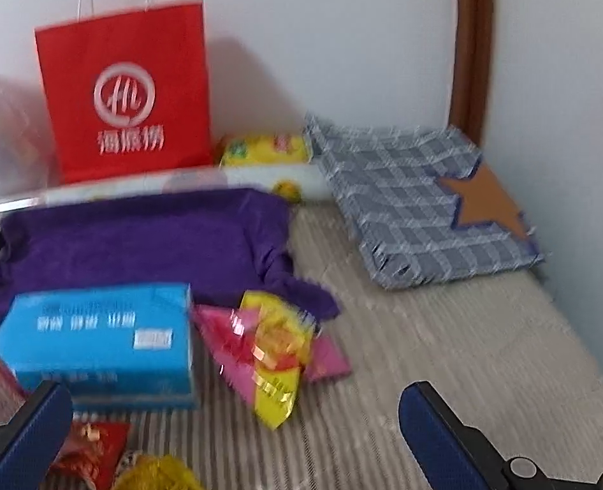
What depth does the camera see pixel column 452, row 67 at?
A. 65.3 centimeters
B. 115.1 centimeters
A.
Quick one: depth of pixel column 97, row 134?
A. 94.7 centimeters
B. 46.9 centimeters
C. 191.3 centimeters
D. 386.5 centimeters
B.
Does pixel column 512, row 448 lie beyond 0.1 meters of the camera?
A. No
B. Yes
B.
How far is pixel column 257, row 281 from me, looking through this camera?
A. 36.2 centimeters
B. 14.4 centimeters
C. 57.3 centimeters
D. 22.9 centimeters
A.
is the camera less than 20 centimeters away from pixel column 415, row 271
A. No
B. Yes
A.
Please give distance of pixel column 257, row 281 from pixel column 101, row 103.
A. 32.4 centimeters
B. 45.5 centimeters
A.
